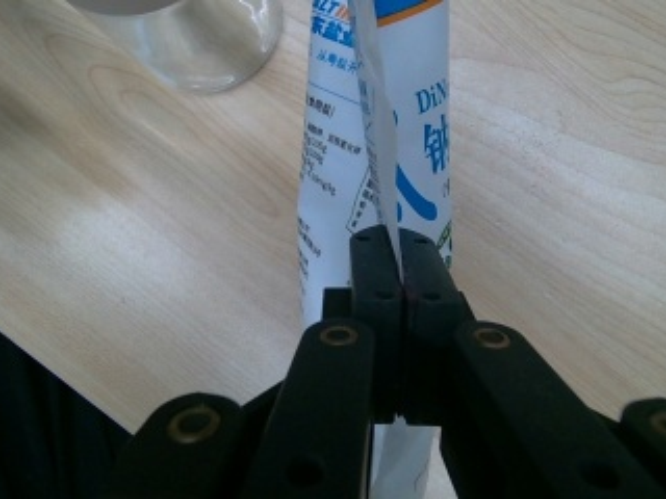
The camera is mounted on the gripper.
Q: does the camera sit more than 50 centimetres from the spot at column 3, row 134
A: no
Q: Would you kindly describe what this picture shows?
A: A black gripper is pinching the edge of a white packet with blue printing above a light wood-grain table, with a clear container at the upper left.
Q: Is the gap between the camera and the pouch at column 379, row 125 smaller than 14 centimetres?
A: yes
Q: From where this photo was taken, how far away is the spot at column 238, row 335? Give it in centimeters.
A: 23 centimetres
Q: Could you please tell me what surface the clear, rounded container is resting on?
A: A light wood-grain tabletop
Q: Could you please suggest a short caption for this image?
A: Black gripper holding a printed packet
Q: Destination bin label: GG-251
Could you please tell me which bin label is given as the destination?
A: The destination bin label is GG-251.
